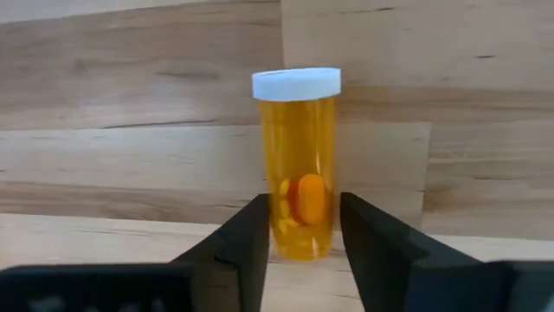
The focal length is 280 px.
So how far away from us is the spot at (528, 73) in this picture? 3.3 inches
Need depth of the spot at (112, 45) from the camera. 4.2 inches
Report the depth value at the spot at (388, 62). 3.6 inches
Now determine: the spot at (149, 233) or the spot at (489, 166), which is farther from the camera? the spot at (149, 233)
